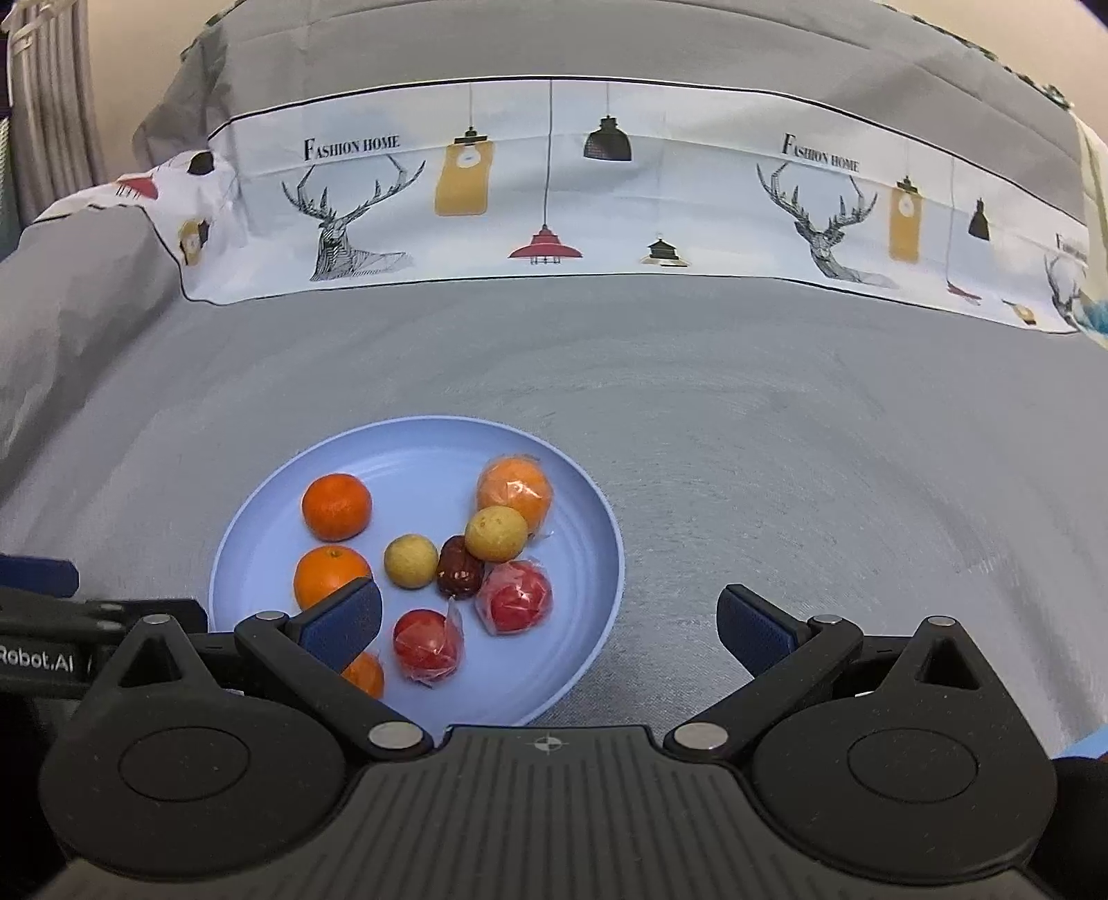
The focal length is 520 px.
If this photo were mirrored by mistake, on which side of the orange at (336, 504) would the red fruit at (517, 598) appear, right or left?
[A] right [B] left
[B] left
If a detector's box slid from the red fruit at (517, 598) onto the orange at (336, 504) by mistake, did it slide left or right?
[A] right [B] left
[B] left
